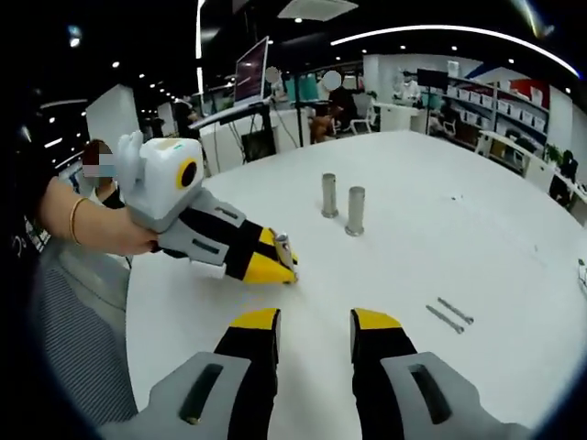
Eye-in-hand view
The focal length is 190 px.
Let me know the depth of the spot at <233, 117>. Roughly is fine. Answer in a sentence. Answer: From the viewpoint of this photo, the spot at <233, 117> is 57 centimetres away.
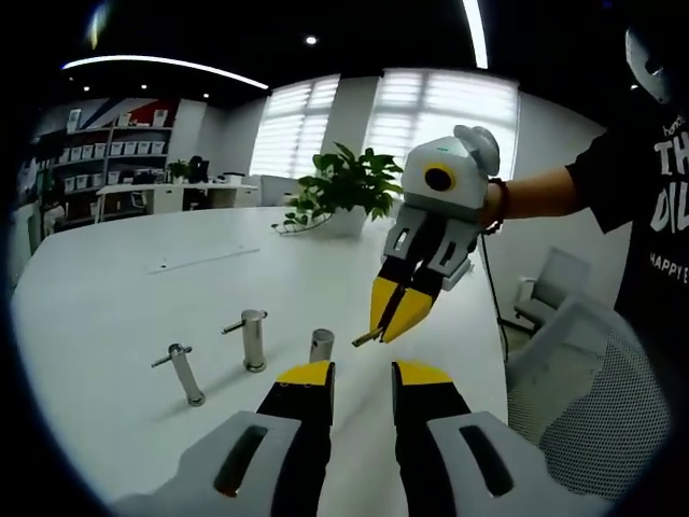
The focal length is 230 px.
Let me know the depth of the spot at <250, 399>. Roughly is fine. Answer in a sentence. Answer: From the viewpoint of this photo, the spot at <250, 399> is 16 centimetres away.
